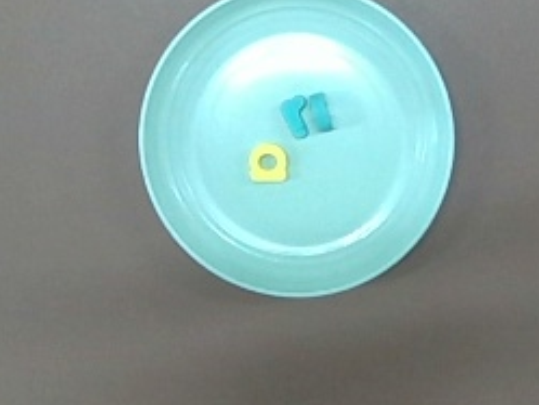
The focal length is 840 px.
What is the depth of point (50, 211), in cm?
56.4
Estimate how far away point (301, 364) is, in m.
0.575
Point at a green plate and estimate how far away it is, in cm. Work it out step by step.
Pixel: (306, 72)
Edge pixels: (139, 139), (453, 139)
Size in pixels = 453 - 139 = 314 px
Actual size ≈ 19.7 cm
Distance from the camera = focal length × actual size / size in pixels = 840 × 19.7 / 314 = 52.7 cm
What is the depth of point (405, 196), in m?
0.543
